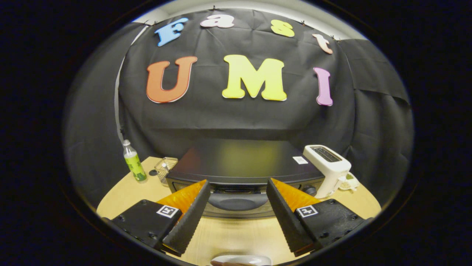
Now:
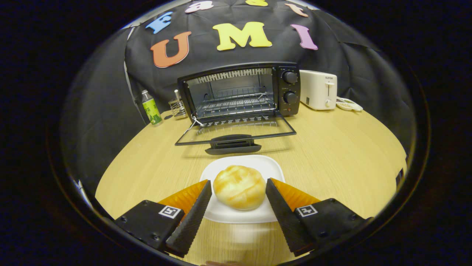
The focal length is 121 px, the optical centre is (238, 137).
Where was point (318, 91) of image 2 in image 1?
[326, 184]
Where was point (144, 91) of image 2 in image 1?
[126, 143]
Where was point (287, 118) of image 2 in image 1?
hidden
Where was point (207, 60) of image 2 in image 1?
[207, 108]
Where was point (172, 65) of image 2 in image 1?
[165, 103]
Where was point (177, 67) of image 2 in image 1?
[170, 106]
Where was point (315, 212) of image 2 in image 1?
on the gripper
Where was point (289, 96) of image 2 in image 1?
hidden
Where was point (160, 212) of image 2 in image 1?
on the gripper
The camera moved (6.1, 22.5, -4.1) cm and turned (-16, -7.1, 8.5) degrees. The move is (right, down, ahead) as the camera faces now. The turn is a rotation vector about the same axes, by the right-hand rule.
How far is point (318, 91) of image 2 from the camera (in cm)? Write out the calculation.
Same point in image 1: (326, 184)
Lens distortion: too large to triangulate
Estimated depth ≈ 30.2 cm
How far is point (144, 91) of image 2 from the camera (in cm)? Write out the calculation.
Same point in image 1: (126, 143)
Lens distortion: too large to triangulate
Estimated depth ≈ 37.3 cm
